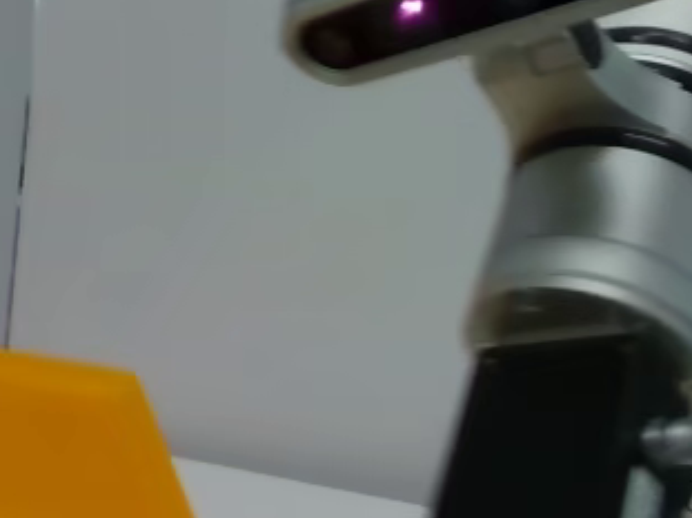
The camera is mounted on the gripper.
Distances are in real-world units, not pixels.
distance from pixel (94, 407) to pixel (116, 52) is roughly forty-two centimetres
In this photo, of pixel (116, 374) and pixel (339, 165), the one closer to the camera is pixel (116, 374).
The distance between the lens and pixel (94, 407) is forty-eight centimetres.
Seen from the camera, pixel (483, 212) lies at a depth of eighty-three centimetres.
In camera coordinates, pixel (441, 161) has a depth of eighty-three centimetres.
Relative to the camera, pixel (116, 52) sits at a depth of eighty-five centimetres.
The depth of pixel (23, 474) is forty-nine centimetres.
